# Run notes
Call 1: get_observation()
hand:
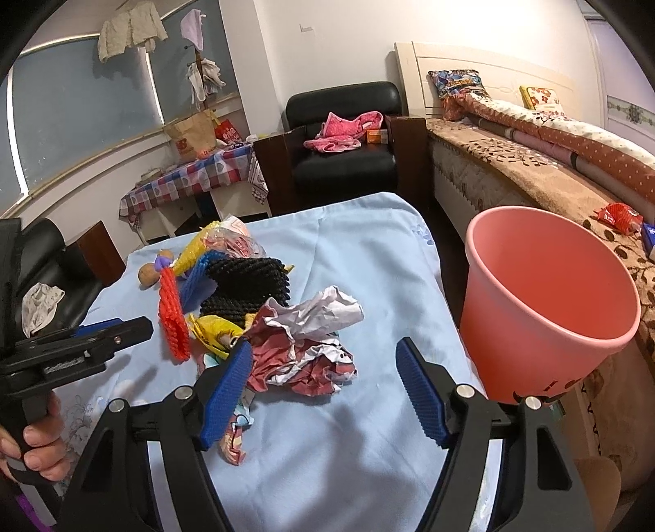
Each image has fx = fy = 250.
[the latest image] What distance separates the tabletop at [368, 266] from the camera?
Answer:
Roughly 26.2 cm from the viewpoint.
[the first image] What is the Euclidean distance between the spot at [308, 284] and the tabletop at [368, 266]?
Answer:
That's roughly 6.5 cm.
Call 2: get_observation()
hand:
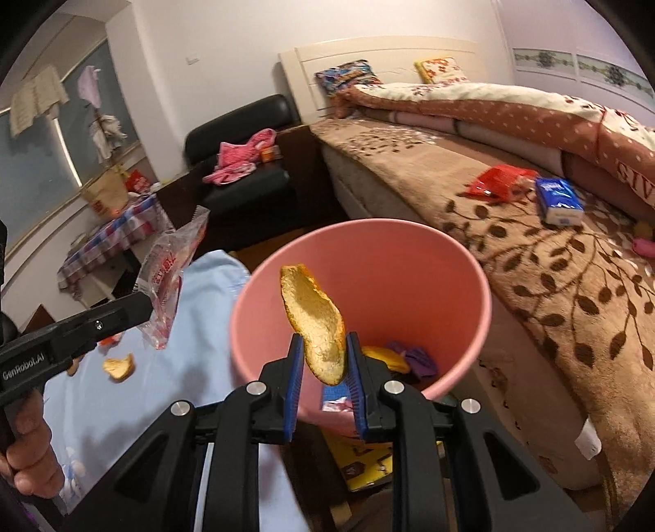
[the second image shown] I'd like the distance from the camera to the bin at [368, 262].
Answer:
Roughly 29.9 cm from the viewpoint.
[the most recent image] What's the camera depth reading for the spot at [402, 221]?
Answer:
About 25.8 cm from the camera.
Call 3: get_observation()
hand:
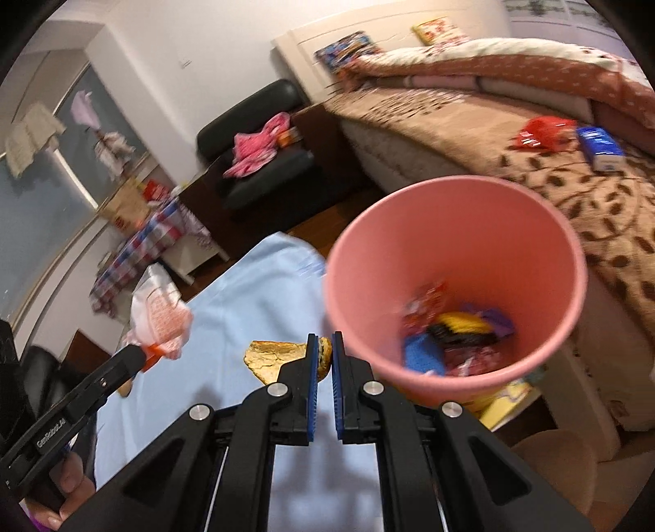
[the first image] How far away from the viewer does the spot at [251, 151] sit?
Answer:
It's roughly 122.8 cm from the lens.
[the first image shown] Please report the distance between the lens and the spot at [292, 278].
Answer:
Roughly 27.1 cm from the viewpoint.
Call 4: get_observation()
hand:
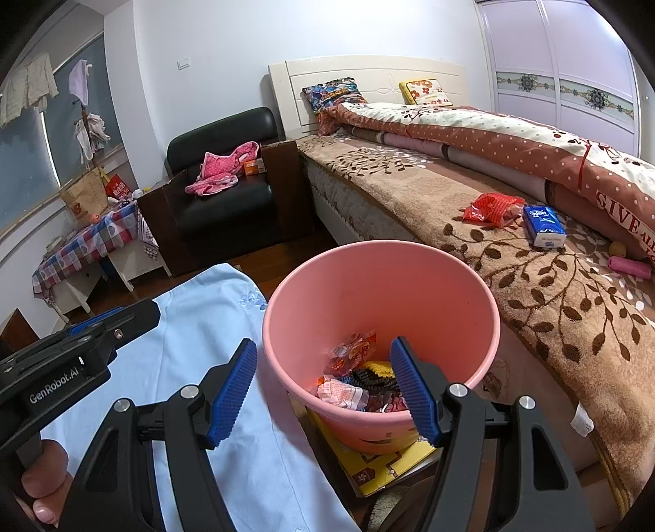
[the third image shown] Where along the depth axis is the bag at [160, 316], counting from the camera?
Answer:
Maybe 14.2 cm.
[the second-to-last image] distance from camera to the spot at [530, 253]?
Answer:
19.1 cm.
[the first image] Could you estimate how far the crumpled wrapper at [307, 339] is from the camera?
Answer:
That's 16.1 cm.
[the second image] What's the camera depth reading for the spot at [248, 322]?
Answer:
22.6 cm, roughly.
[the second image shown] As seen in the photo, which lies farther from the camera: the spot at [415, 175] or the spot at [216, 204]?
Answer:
The spot at [216, 204] is the farther one.
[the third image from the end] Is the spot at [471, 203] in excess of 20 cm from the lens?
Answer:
yes
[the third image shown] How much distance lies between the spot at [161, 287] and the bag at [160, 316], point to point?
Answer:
Roughly 2.0 cm.
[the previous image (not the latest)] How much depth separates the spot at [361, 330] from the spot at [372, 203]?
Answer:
My estimate is 96.8 cm.
